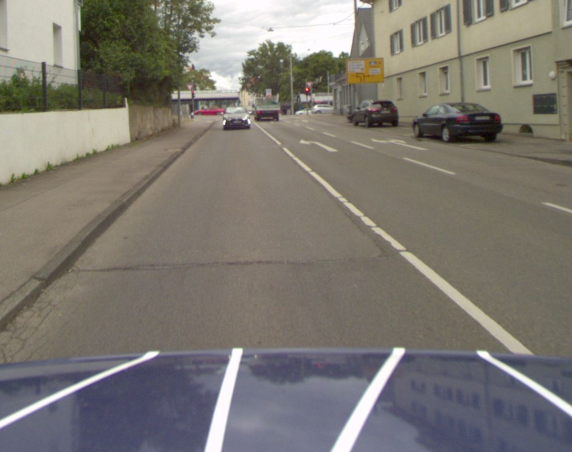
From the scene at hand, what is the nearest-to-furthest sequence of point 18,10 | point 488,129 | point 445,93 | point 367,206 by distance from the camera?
point 367,206 < point 18,10 < point 488,129 < point 445,93

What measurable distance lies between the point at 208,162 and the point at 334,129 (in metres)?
20.5

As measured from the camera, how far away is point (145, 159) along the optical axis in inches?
524

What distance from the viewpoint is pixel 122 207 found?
732cm

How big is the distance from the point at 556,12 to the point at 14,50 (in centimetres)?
1641

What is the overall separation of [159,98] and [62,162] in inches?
607

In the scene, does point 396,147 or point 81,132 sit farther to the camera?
point 396,147

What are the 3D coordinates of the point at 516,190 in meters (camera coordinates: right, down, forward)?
(4.36, -0.76, 9.78)

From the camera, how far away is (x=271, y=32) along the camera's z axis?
31.8 m

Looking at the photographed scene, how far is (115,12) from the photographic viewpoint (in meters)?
17.7

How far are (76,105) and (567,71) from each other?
15.6m

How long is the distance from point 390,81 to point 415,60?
16.4ft

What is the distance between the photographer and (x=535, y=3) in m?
16.4

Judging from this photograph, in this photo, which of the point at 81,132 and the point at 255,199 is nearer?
the point at 255,199

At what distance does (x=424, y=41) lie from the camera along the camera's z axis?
2627 centimetres

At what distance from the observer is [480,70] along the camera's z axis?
69.1ft

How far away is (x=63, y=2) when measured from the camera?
13.9m

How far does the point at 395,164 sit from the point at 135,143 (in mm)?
10597

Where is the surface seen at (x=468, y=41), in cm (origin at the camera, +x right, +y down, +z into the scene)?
(827, -836, 2139)

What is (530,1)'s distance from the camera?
16475 millimetres

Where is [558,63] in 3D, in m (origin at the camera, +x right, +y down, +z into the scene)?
(8.74, -5.30, 15.66)

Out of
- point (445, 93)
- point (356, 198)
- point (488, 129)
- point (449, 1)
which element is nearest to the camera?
point (356, 198)
